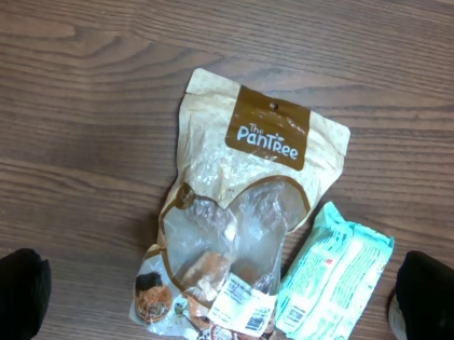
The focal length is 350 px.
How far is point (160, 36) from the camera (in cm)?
31.0
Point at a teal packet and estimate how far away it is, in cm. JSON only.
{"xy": [336, 269], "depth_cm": 30.2}
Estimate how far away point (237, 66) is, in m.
0.317
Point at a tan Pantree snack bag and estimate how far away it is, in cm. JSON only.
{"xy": [262, 149], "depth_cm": 28.5}
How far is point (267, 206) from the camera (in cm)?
28.4
